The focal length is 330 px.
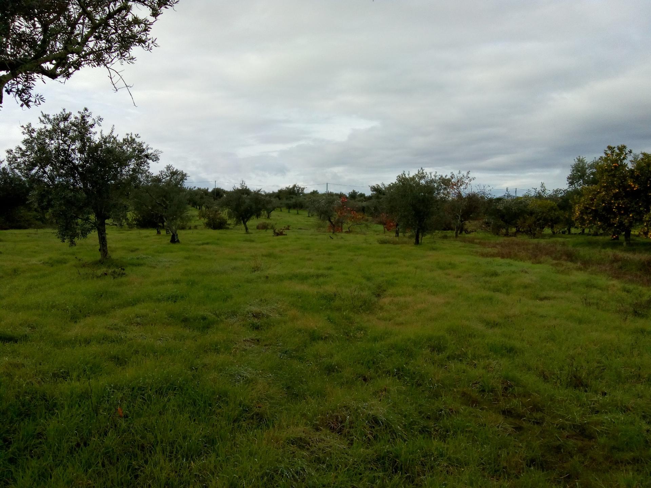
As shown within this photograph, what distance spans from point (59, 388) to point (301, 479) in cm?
448

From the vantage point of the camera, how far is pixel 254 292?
12.6 meters

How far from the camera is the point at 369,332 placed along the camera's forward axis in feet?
30.4

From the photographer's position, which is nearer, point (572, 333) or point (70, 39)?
point (70, 39)

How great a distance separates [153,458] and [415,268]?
15827 mm

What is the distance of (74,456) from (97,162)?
15.7 metres

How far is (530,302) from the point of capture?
40.7ft

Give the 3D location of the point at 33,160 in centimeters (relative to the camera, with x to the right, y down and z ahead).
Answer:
(-1334, -380, 1520)

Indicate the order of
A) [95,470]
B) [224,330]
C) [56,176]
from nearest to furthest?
[95,470] < [224,330] < [56,176]

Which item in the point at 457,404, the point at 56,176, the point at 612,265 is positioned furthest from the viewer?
the point at 612,265

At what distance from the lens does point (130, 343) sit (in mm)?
7762

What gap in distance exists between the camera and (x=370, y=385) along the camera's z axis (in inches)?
260

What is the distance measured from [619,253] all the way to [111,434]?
95.4 feet

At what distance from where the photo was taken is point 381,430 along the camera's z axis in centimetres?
531

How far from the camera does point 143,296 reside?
1175 cm

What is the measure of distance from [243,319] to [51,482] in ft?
20.0

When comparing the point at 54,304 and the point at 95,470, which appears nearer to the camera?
the point at 95,470

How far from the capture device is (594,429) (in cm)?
555

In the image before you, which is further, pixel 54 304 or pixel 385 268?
pixel 385 268

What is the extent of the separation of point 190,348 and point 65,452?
336 cm

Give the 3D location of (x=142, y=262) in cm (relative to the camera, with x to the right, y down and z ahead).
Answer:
(-981, 101, 1786)

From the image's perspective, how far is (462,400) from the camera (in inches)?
247

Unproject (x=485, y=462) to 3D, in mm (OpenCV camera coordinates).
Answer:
(2302, 3153, 4805)
